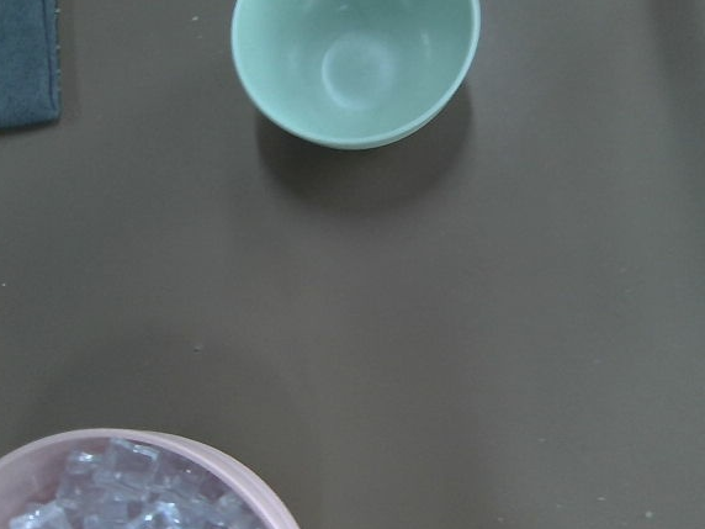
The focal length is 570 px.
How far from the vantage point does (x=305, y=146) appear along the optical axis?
357 millimetres

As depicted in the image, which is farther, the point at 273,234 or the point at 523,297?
the point at 273,234

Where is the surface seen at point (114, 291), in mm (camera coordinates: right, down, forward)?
(-153, 17, 368)

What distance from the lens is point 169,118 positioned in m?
0.374

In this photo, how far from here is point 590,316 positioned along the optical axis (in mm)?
321

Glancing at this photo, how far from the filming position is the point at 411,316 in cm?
33.6

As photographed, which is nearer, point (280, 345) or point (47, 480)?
point (47, 480)

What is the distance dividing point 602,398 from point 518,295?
72 millimetres

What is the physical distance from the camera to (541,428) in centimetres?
31.8

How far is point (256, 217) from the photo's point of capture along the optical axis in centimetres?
35.8

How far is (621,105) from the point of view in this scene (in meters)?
0.330

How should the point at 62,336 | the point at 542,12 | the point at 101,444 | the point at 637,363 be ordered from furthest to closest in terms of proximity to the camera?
the point at 62,336 > the point at 542,12 > the point at 637,363 > the point at 101,444

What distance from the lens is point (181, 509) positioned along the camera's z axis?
10.65 inches

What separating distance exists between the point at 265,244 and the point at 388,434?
13.6cm

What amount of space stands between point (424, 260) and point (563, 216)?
0.277 ft

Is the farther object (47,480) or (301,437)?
(301,437)

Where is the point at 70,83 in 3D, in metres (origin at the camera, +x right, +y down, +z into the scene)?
(-0.192, -0.123, 0.388)

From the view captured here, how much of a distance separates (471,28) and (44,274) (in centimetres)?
30.5

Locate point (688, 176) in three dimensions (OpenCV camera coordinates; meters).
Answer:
(0.191, -0.050, 0.320)

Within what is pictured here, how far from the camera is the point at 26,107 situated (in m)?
0.378

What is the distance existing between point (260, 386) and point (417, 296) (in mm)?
109

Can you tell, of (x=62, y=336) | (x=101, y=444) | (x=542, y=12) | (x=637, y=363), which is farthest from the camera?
(x=62, y=336)

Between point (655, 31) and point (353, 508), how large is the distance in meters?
0.331
